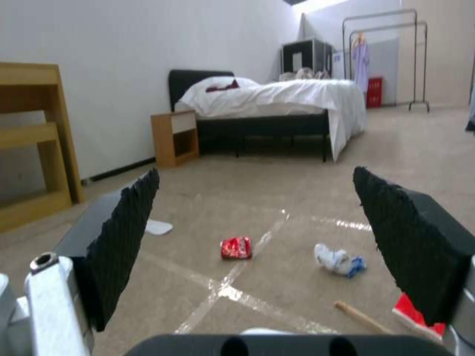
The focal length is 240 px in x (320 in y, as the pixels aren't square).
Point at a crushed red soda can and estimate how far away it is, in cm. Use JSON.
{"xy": [236, 247], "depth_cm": 101.6}
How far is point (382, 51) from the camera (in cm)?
553.7
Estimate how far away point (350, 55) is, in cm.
444.6
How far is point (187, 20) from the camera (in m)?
3.341
